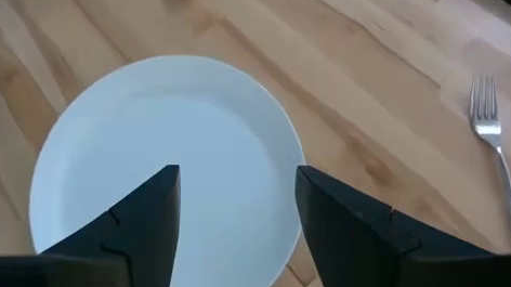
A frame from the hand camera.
Is the pointing axis of your fingers within 5 cm of the white plate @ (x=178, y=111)? Format: JSON -> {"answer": false}
Quick sanity check: is the silver fork closer than 22 cm to the end effector tips? Format: JSON -> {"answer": false}
How much further along its pointing direction must the tool tip go to reach the level of the white plate? I need it in cm. A rough figure will do. Format: JSON -> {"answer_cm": 27}
